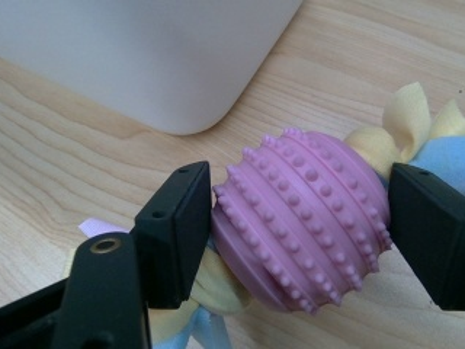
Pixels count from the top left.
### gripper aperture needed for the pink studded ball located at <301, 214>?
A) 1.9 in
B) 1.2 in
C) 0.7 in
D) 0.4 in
A

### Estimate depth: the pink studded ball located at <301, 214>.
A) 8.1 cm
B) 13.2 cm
A

